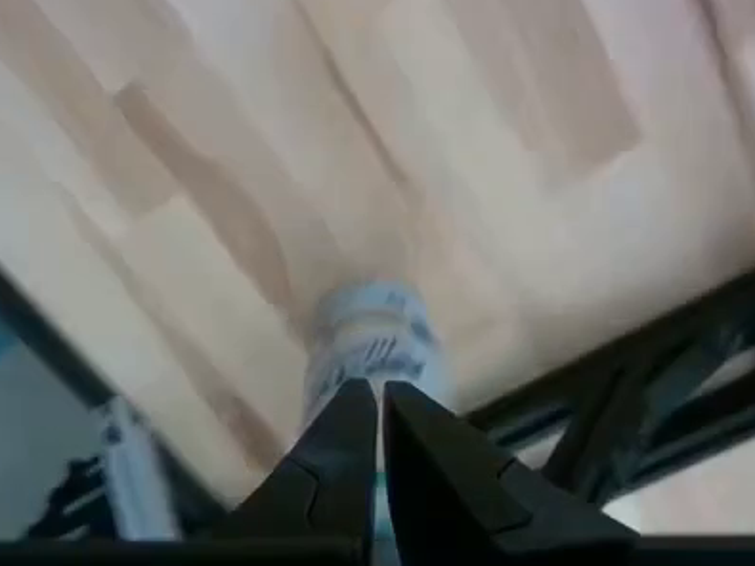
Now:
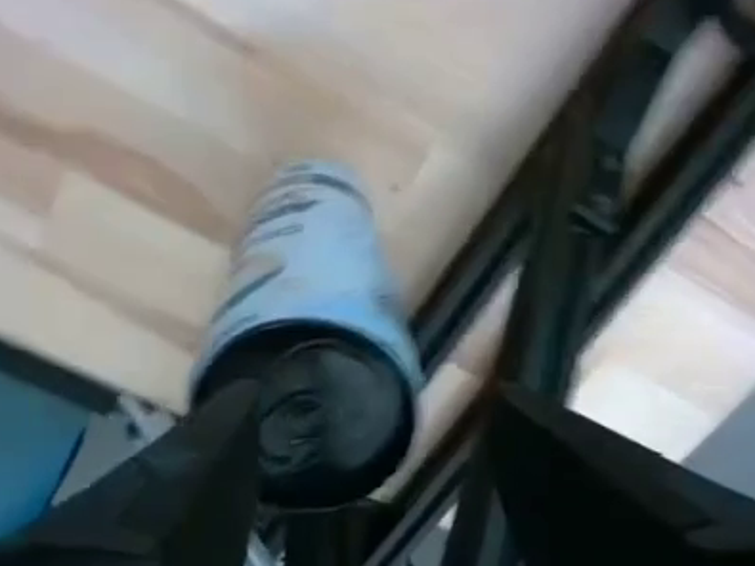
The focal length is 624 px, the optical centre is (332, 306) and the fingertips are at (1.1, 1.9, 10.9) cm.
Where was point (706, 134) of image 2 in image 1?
[717, 416]
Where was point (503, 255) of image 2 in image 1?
[546, 423]
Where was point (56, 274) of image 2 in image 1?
[114, 270]
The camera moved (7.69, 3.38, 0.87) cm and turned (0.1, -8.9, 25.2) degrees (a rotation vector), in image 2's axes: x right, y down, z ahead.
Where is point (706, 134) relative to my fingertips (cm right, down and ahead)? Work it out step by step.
Same point in image 1: (717, 416)
Lens distortion: small
With the camera's turn undone = (717, 416) rotated by (-0.1, 8.9, -25.2) degrees = (876, 212)
Shift in x = 876 - 706 = 170 px
Pixels from centre = 876 - 332 = 544 px
Depth = (focal length * move right - pixels from centre * move ahead) / shift = (624 * 7.69 - 544 * 0.87) / 170 = (4798.56 - 473.28) / 170 = 4325.28 / 170 = 25.4 cm
Right of the camera ~ 15.4 cm
Down from the camera ~ -7.1 cm
From the fingertips = (right, down, depth) - fingertips = (15.4, -7.1, 25.4) - (1.1, 1.9, 10.9) = (14.3, -9.0, 14.5) cm
Between the fingers? no
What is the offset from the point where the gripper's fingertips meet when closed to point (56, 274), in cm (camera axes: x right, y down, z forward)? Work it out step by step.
Same point in image 1: (114, 270)
Lens distortion: small
With the camera's turn undone = (114, 270) rotated by (-0.1, 8.9, -25.2) degrees = (220, 344)
Shift in x = 220 - 56 = 164 px
Pixels from centre = 220 - 332 = -112 px
Depth = (focal length * move right - pixels from centre * move ahead) / shift = (624 * 7.69 - (-112) * 0.87) / 164 = (4798.56 - (-97.44)) / 164 = 4896 / 164 = 29.9 cm
Right of the camera = (x - centre x) * depth / focal length = (56 - 332) * 29.9 / 624 = -13.2 cm
Down from the camera = (y - centre y) * depth / focal length = (274 - 306) * 29.9 / 624 = -1.5 cm
From the fingertips = (right, down, depth) - fingertips = (-13.2, -1.5, 29.9) - (1.1, 1.9, 10.9) = (-14.3, -3.4, 19.0) cm
Between the fingers? no
